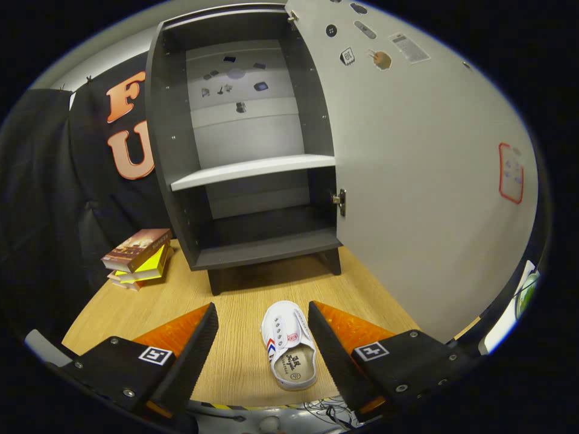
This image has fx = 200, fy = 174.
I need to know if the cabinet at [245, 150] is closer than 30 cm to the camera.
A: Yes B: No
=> B
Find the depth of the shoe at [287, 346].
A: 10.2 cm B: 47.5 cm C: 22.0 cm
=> C
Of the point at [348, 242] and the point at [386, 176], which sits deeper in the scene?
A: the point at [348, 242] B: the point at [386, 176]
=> A
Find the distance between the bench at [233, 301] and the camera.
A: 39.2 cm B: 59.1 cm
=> A
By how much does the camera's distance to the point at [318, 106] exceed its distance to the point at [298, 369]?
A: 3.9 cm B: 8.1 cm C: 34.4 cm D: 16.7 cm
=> D
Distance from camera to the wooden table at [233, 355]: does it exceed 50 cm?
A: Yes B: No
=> B
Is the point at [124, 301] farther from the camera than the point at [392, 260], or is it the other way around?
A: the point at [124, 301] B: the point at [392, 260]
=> A
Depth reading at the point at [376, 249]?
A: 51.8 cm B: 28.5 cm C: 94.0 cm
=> B
